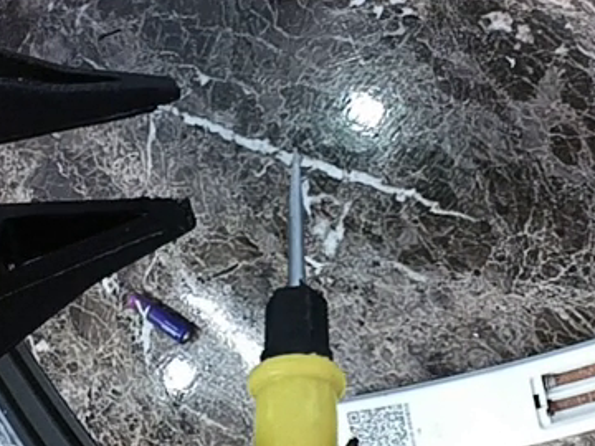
For pixel [359, 327] versus pixel [182, 129], closer to the camera is pixel [359, 327].
Pixel [511, 199] and pixel [376, 66] are 10 cm apart.
Of the pair pixel [167, 392] and pixel [511, 199], the one farther out is pixel [167, 392].
Seen from the camera, pixel [19, 103] lies at a depth of 11 cm.
Pixel [435, 306] has a depth from the camera of 25 cm.
Looking through the camera, pixel [376, 66] is about 28 cm away.
